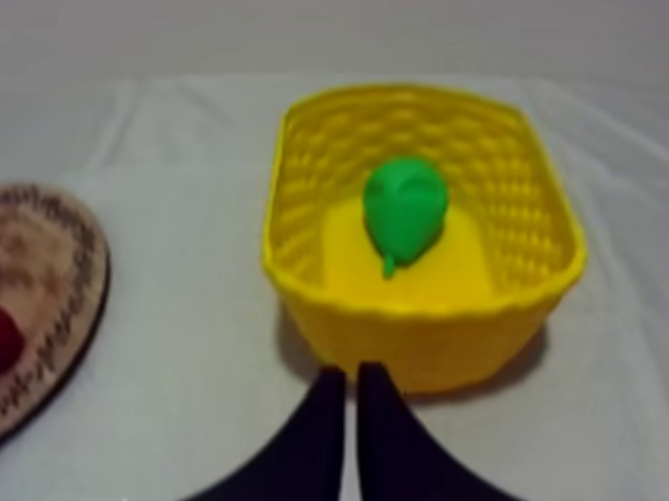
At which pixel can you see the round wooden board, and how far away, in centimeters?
[39, 291], 40.0cm
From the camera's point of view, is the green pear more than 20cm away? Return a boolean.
true
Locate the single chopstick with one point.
no single chopstick in view
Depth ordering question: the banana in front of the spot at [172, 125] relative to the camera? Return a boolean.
no banana in view
